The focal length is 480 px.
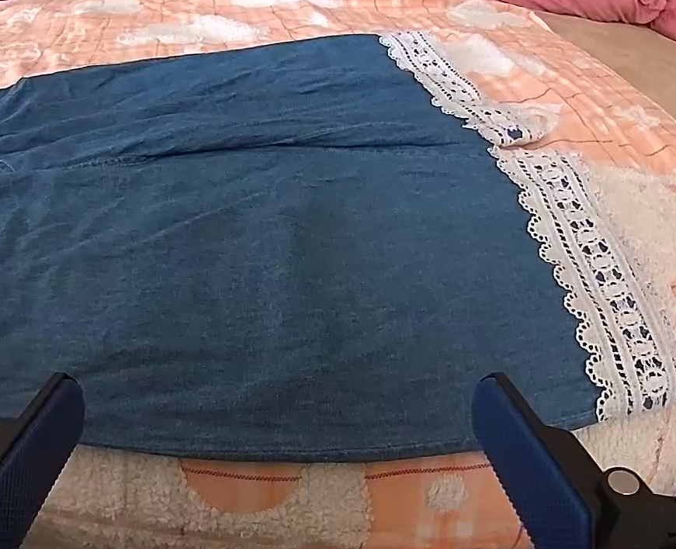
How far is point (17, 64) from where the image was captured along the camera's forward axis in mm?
418

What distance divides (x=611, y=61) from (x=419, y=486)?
2.108 ft

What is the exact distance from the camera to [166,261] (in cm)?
22.8

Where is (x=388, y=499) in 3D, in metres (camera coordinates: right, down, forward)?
(0.023, 0.092, 0.181)

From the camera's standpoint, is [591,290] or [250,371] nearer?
[250,371]

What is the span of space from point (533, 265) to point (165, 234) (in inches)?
7.80

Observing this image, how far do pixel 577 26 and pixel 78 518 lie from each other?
901mm

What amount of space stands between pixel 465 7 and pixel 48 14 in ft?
2.064

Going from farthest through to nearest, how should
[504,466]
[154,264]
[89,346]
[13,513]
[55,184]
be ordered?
1. [55,184]
2. [154,264]
3. [89,346]
4. [504,466]
5. [13,513]

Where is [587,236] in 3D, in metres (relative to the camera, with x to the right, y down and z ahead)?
(0.149, -0.021, 0.257)

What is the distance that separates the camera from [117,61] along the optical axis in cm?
42.4

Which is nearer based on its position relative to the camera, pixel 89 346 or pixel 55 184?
pixel 89 346

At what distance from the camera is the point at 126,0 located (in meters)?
0.576

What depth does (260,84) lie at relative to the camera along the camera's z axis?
14.52 inches

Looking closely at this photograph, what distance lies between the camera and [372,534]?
177mm

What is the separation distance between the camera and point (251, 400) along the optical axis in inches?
7.32

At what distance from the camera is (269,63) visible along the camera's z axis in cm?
40.2

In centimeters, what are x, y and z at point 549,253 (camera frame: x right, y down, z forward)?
(12.0, -1.1, 25.1)

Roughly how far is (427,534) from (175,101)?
337 mm

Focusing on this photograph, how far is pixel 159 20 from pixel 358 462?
569 mm

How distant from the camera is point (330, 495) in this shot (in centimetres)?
17.9

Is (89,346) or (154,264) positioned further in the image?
(154,264)

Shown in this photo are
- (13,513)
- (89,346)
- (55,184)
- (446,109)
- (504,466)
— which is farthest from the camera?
(446,109)
